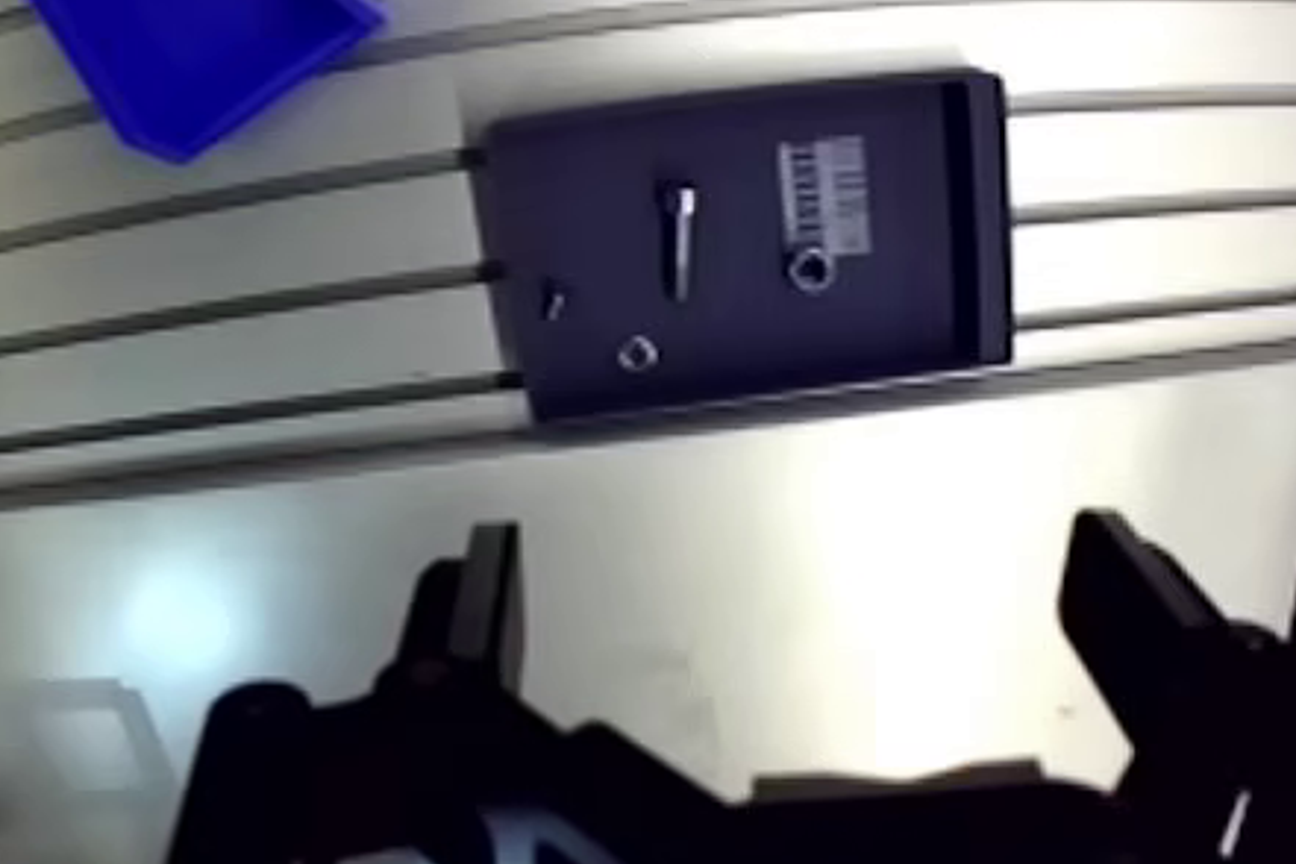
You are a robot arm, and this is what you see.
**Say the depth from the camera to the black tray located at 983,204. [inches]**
17.3 in

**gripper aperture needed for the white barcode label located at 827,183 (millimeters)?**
37 mm

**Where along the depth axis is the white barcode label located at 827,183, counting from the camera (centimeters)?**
45.7 cm

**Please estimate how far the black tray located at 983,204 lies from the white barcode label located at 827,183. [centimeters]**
6.6 cm

